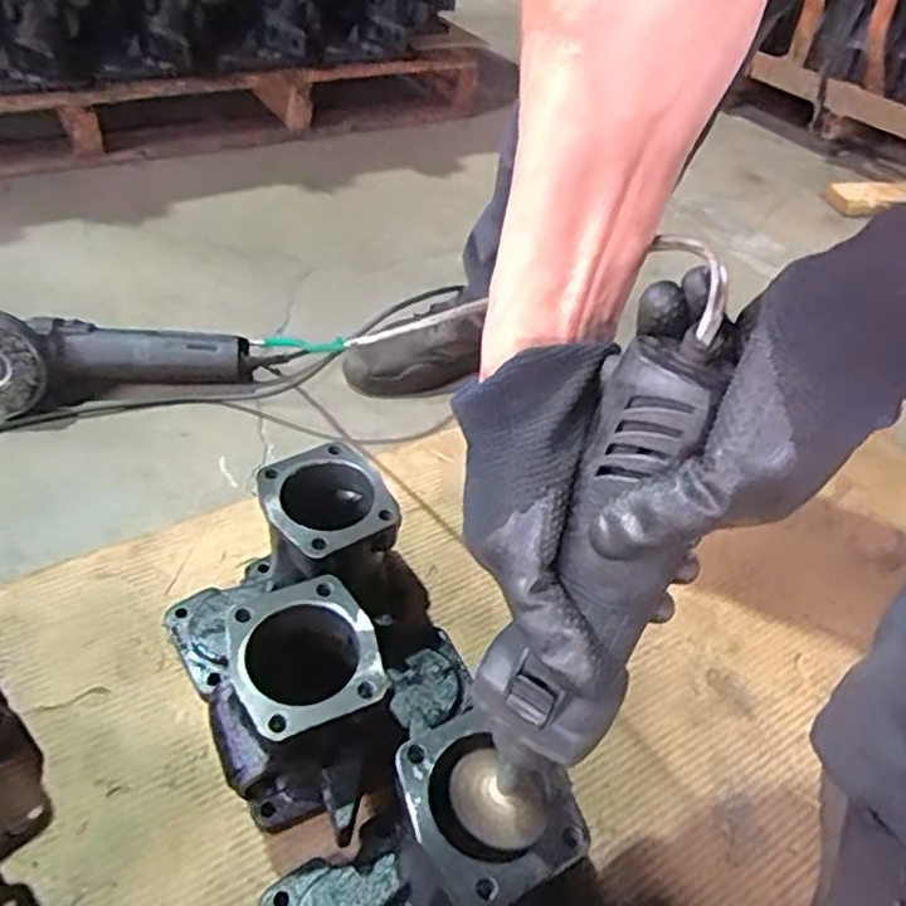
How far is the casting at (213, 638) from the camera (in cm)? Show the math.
Endpoints: (342, 442), (342, 846)
Real size ≈ 30.8 cm
Size in pixels = 846 - 442 = 404 px
Focal length ≈ 740 px
Depth = focal length · real size / size in pixels = 740 · 30.8 / 404 = 56.4 cm
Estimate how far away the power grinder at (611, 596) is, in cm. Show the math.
Endpoints: (725, 268), (483, 846)
Real size ≈ 29.4 cm
Size in pixels = √((725 - 483)² + (846 - 268)²) = 627 px
Depth = focal length · real size / size in pixels = 740 · 29.4 / 627 = 34.7 cm
